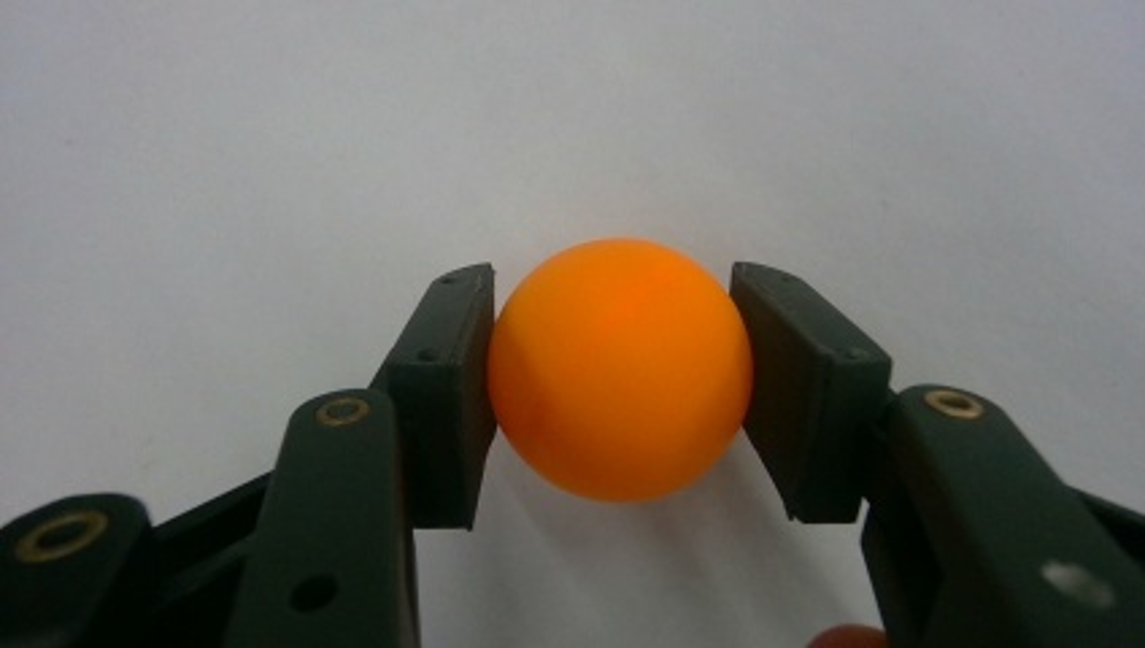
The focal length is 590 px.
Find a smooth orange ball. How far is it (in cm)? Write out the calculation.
Position in the image: (617, 344)
Edges: (490, 371), (752, 371)
Apparent size = 752 - 490 = 262 px
True size ≈ 4.1 cm
Distance from the camera = focal length * true size / apparent size = 590 * 4.1 / 262 = 9.2 cm
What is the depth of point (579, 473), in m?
0.09
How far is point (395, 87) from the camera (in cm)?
13.9
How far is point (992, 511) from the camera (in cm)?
5.5
